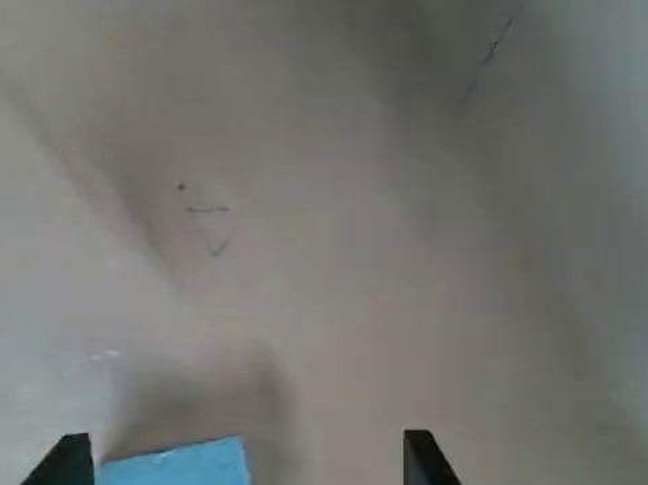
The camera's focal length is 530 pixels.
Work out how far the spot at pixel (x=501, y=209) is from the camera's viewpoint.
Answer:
approx. 0.237 m
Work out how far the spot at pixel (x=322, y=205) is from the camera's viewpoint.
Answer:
approx. 0.214 m
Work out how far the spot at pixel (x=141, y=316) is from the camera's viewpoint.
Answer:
approx. 0.205 m
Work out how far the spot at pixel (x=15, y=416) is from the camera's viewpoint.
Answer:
approx. 0.200 m
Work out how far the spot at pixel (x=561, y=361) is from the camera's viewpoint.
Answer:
approx. 0.266 m
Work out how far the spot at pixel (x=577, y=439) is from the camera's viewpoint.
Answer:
approx. 0.281 m
